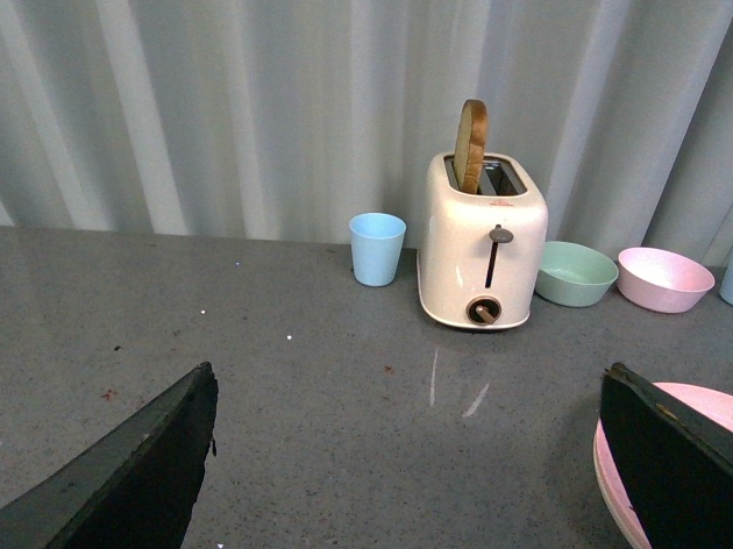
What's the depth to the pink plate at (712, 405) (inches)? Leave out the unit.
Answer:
17.2
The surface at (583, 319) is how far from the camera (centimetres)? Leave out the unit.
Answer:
60.6
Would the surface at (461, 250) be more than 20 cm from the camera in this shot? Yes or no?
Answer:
Yes
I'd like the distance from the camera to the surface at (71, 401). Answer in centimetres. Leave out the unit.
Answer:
45.2
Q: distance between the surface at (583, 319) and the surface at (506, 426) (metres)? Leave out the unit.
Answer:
0.237
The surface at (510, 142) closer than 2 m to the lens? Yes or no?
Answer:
Yes
